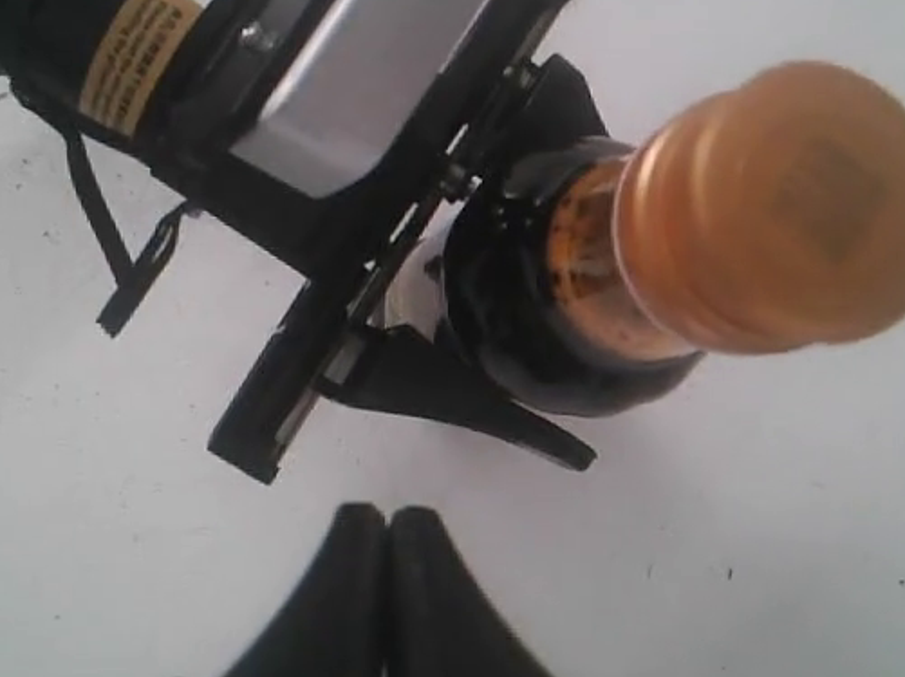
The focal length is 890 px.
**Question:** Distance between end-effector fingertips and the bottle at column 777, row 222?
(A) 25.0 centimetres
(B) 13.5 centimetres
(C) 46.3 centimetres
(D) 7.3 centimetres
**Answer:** D

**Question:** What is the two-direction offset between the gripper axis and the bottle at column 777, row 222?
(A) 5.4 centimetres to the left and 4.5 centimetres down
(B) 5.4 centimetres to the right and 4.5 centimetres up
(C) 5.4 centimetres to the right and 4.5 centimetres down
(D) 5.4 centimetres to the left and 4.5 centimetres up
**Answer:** B

